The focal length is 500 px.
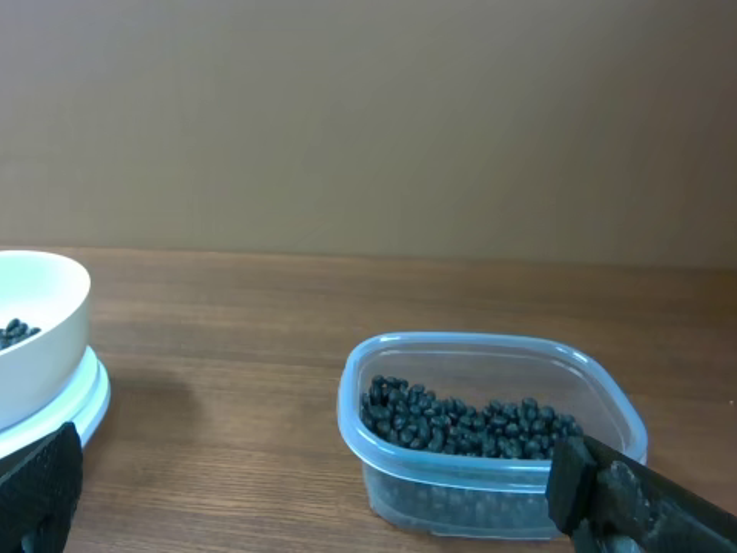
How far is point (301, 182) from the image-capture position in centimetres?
59.1

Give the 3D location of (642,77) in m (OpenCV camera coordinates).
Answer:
(0.284, -0.207, 0.542)

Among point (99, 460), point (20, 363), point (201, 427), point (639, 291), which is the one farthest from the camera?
point (639, 291)

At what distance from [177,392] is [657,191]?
1.842 ft

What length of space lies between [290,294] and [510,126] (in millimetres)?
305

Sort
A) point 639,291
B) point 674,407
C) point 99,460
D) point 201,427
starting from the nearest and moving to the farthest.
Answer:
point 99,460 < point 201,427 < point 674,407 < point 639,291

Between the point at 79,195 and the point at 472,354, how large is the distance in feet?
1.730

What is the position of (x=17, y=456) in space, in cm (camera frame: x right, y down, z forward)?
(-5.6, 2.9, 7.4)

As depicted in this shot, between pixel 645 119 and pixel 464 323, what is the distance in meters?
0.303

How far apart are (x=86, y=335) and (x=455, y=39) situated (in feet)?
1.471

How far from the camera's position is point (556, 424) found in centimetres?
31.1

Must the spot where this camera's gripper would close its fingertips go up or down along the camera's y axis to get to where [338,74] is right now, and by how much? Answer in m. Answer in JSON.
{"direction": "up", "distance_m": 0.254}

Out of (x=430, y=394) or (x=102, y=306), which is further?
(x=102, y=306)

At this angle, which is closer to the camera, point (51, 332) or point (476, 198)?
point (51, 332)

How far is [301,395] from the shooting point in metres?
0.390

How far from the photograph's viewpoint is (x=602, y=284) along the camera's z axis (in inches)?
23.21

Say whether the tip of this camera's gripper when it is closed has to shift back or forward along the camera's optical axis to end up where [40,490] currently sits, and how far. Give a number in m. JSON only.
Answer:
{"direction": "back", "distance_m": 0.018}

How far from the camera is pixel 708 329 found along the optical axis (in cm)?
51.3

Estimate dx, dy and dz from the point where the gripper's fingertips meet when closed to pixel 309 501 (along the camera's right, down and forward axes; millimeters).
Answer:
(-28, 103, 208)

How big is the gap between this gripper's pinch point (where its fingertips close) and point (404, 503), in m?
0.199

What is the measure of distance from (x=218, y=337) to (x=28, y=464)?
1.291 ft

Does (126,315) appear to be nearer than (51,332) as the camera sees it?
No

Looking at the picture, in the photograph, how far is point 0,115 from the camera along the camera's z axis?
21.71 inches

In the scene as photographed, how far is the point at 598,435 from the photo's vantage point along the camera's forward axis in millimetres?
302

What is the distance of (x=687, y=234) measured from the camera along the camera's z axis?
0.623 meters

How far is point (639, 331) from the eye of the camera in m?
0.504

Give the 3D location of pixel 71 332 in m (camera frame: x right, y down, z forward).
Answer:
(-0.185, 0.035, 0.294)
